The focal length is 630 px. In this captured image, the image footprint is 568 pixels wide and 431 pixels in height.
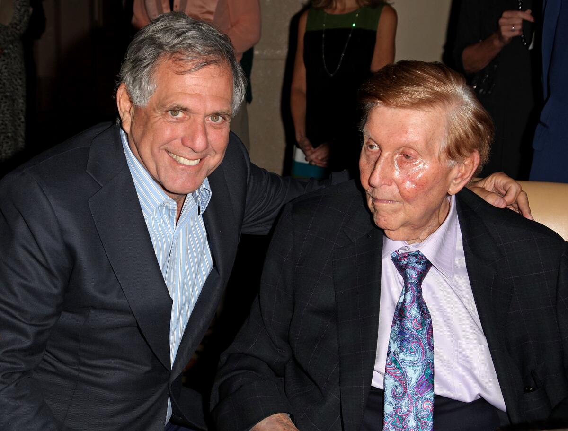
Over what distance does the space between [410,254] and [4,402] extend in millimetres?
1080

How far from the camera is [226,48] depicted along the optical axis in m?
1.70

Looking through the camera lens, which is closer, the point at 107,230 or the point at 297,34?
the point at 107,230

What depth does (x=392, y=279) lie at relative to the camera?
5.61 feet

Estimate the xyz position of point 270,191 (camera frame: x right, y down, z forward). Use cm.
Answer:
(-5, -8, 213)

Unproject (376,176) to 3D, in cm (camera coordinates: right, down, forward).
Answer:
(24, -10, 162)

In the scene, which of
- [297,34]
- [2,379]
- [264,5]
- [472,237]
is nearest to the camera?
[2,379]

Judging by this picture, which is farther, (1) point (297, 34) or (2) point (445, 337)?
(1) point (297, 34)

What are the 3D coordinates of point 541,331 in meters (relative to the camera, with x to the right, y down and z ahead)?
(0.68, 0.31, 1.67)

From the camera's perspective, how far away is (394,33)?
328 cm

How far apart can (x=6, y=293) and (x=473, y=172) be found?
1220 millimetres

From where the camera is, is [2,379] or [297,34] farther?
[297,34]

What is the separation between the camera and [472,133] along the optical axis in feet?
5.37

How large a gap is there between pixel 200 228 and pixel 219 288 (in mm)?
188

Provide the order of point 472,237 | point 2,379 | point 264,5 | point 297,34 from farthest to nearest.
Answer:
point 264,5 → point 297,34 → point 472,237 → point 2,379

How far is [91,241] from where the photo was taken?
1558 mm

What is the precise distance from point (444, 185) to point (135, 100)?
0.84 metres

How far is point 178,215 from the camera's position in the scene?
183 centimetres

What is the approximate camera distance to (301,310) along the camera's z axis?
66.9 inches

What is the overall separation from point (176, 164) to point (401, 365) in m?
0.78

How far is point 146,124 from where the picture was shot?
1.65 metres

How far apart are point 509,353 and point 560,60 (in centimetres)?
142

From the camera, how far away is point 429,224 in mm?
1789
